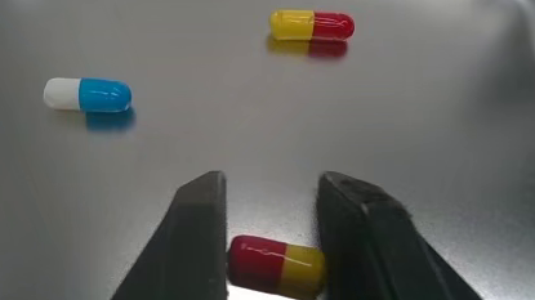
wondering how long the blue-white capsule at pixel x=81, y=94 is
21 millimeters
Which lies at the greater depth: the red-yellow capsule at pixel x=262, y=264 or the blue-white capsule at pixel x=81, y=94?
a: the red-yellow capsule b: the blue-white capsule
b
